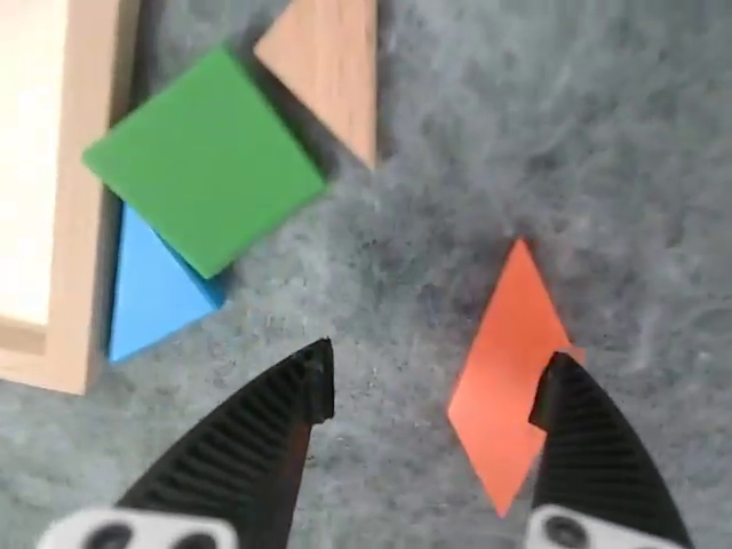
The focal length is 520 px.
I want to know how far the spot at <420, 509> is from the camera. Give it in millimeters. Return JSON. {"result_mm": 157}
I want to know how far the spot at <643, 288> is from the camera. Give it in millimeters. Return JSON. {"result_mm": 131}
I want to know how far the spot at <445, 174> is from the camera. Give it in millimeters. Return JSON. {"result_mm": 122}
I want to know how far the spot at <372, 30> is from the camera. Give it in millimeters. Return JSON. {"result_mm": 106}
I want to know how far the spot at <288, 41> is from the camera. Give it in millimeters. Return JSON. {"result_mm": 106}
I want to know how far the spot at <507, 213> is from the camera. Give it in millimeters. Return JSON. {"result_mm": 125}
